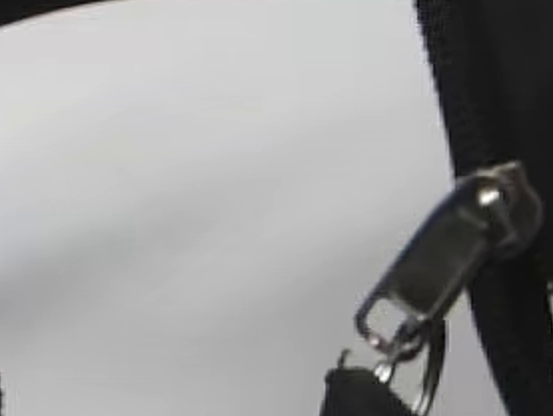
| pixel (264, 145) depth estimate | 442 mm |
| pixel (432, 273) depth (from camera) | 128 mm |
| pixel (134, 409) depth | 370 mm |
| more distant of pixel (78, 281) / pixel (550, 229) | pixel (78, 281) |
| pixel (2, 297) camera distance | 423 mm |
